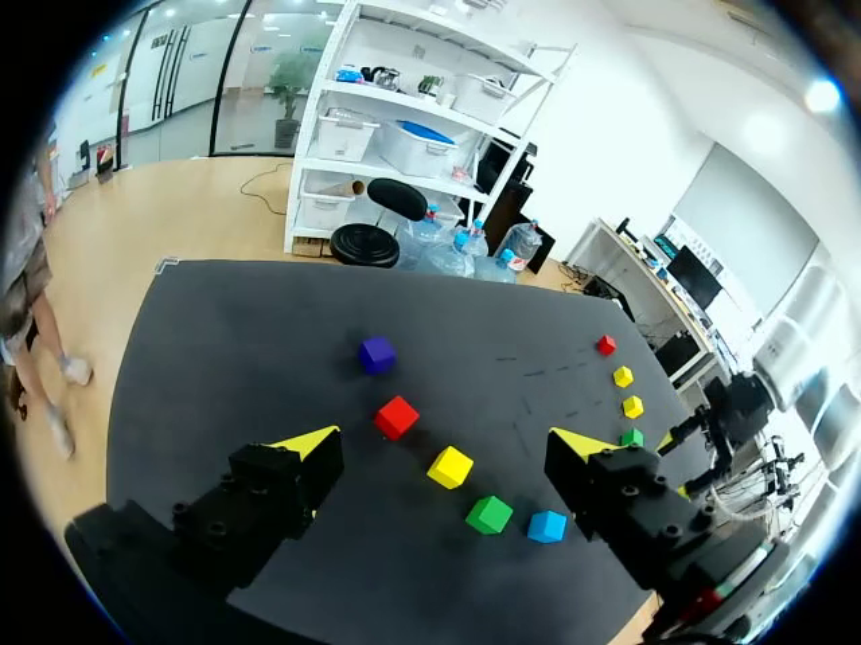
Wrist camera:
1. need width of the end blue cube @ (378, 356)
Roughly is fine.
Approximately 4 centimeters.
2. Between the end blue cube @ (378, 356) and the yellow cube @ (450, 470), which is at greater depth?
It would be the end blue cube.
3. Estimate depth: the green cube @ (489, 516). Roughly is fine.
About 22 centimeters.
